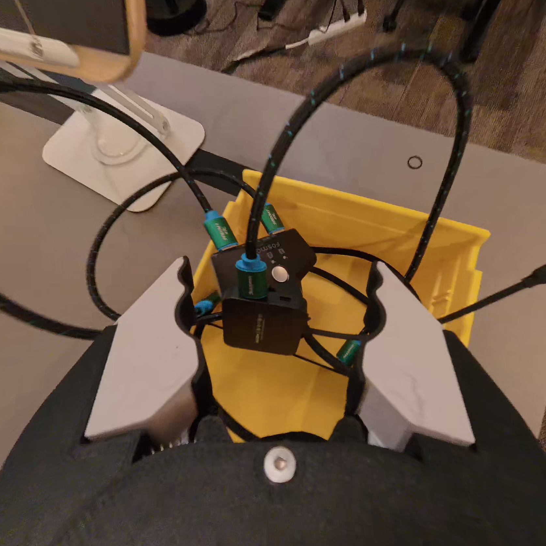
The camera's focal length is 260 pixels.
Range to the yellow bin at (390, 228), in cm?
24.4 cm
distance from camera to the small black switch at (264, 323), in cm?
19.2 cm
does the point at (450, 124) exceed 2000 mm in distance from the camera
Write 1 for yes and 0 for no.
0
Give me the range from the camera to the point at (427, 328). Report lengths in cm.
8.5 cm
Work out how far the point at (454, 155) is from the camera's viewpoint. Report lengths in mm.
154 mm
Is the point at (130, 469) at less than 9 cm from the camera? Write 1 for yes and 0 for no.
1
